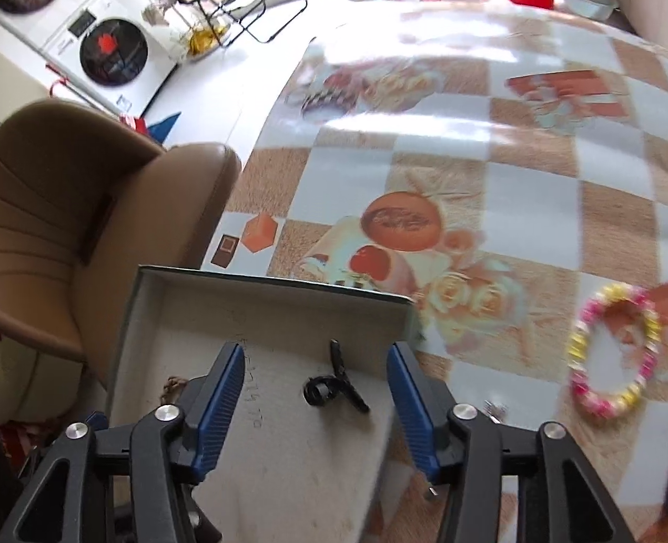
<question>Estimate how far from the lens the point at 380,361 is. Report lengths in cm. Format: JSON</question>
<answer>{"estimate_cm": 17.1}</answer>
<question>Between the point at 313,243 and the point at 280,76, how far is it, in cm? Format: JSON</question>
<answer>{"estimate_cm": 134.0}</answer>
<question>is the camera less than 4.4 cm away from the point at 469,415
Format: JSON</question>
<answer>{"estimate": false}</answer>
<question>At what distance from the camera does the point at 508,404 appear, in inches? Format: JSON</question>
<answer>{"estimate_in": 5.6}</answer>
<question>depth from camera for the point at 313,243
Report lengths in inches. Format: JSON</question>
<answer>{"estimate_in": 8.5}</answer>
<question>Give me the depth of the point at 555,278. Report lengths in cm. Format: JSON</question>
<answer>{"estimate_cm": 15.3}</answer>
